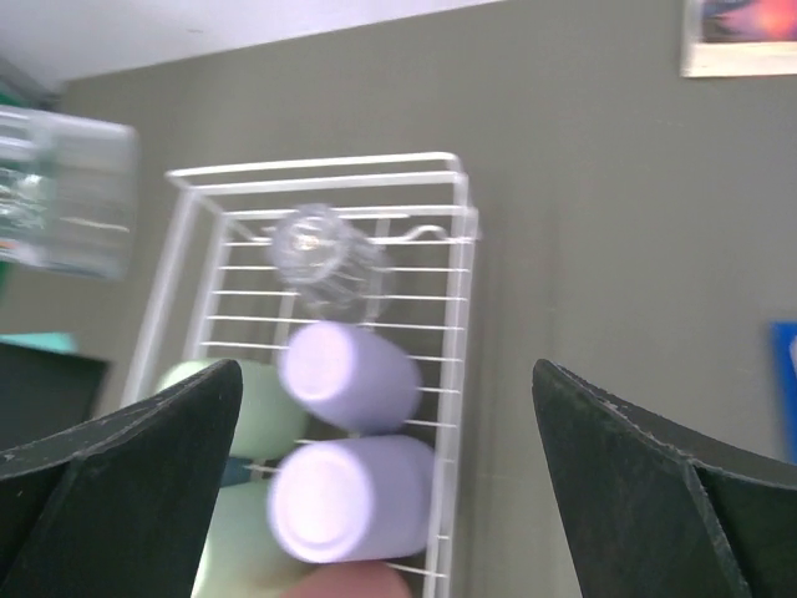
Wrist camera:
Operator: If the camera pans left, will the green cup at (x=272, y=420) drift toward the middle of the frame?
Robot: Yes.
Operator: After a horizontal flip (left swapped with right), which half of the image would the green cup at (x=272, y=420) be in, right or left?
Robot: Right.
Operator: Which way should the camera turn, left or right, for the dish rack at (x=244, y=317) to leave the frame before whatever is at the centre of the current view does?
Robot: Right.
